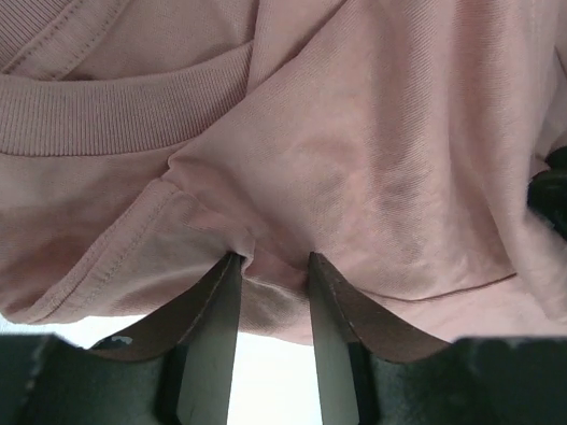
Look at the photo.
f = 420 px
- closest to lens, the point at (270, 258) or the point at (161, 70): The point at (161, 70).
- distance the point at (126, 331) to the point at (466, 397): 2.6 in.
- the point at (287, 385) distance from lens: 9.1 in.
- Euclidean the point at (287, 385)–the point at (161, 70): 7.1 in.
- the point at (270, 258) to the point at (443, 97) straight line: 3.0 in.
